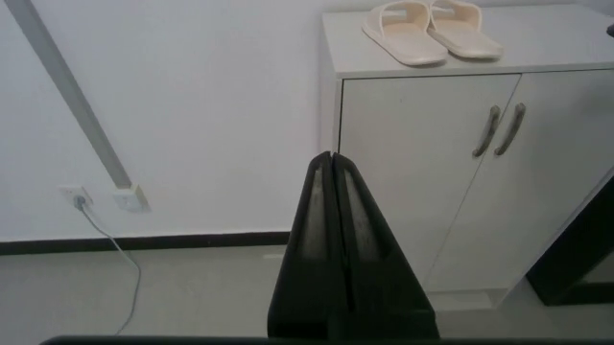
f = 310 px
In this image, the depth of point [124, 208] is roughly 960 mm.
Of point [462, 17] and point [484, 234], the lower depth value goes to point [462, 17].
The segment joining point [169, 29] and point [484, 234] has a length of 815 mm.
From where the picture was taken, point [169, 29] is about 656 mm away.
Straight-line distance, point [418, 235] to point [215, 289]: 683 mm.
